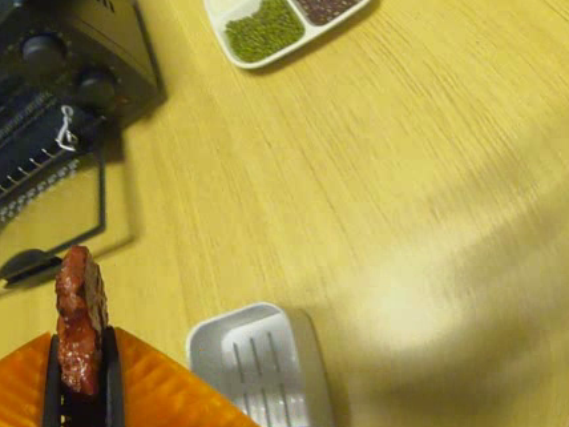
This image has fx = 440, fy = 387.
- Estimate the camera's range to the food located at [81, 321]. Measure in mm. Digits only.
= 108
- Please report the distance between the lens and the spot at [81, 224]. Measure in mm. Digits only.
= 359
- For this image, determine the depth of the spot at [141, 73]. Measure in mm. Digits only.
= 362
